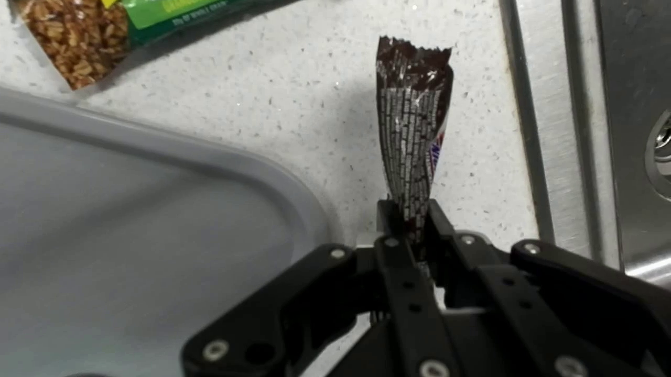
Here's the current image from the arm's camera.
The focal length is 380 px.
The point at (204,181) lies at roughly 7.8 inches from the camera.
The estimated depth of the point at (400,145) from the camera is 5.5 inches.
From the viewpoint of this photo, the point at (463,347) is 3.3 inches away.
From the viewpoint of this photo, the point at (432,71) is 5.2 inches away.
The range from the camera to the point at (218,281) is 8.6 inches.
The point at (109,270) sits 8.3 inches from the camera.
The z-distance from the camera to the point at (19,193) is 7.6 inches.
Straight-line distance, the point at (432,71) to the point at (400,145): 1.1 inches.
